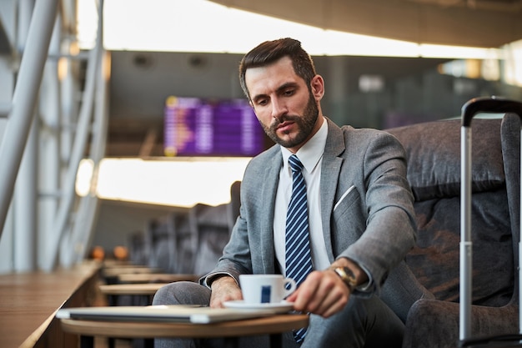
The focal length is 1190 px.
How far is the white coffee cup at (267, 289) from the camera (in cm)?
209.0
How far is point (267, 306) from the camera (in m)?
2.032
